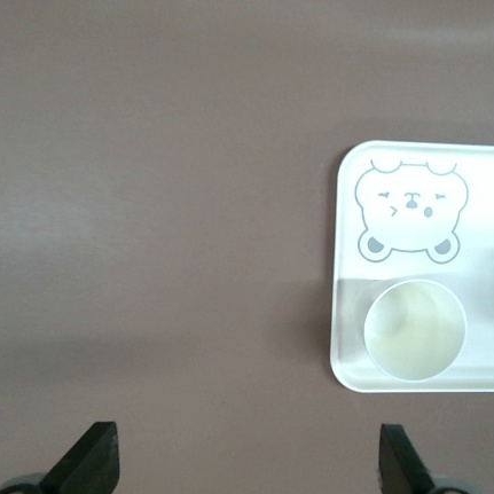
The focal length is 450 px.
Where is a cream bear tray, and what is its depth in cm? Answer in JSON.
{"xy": [470, 218], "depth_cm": 40.1}
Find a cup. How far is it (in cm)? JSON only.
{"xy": [416, 320], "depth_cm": 40.2}
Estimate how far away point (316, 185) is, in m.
0.390
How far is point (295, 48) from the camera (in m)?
0.377
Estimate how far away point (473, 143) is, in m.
0.395
